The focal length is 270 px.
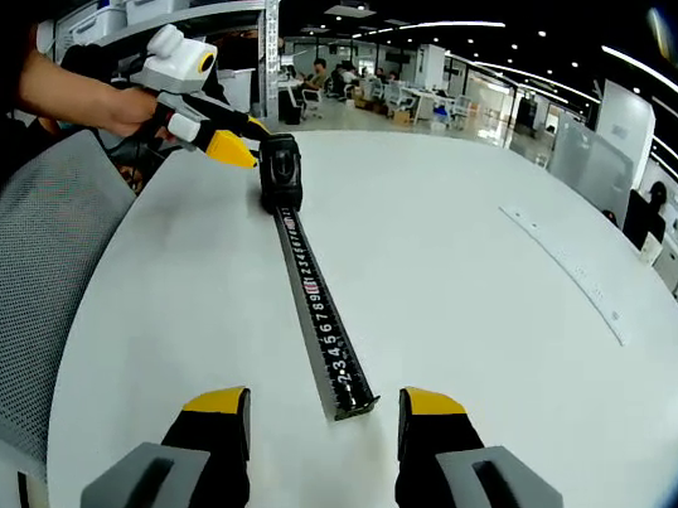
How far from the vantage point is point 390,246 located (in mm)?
263

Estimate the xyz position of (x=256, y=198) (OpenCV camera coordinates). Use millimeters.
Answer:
(-110, -75, 341)

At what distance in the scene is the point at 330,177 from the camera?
404mm

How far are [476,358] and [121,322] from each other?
0.950ft

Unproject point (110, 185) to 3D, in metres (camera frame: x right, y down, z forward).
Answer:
(-0.354, -0.109, 0.292)

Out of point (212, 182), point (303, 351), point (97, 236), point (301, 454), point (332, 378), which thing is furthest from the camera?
point (212, 182)

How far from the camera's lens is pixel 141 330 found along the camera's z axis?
0.540ft

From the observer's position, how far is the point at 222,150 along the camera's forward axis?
199mm

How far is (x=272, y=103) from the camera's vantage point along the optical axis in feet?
3.393

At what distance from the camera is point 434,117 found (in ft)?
13.883

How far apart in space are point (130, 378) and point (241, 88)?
4.453 feet

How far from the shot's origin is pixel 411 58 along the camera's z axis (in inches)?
190.29

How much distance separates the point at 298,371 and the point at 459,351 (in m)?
0.118

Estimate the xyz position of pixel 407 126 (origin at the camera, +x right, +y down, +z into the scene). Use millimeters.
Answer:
(1145, -2086, 3933)

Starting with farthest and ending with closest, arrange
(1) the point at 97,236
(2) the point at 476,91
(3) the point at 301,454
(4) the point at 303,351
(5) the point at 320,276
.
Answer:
(2) the point at 476,91
(1) the point at 97,236
(5) the point at 320,276
(4) the point at 303,351
(3) the point at 301,454

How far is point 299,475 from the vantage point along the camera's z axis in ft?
0.353

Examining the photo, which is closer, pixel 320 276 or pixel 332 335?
pixel 332 335

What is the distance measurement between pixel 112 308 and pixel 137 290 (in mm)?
32

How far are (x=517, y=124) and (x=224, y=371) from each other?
644.5 cm

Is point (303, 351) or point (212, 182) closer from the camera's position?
point (303, 351)

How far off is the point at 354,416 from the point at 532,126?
631.9 centimetres

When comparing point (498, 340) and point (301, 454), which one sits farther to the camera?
point (498, 340)

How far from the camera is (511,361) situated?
0.548ft
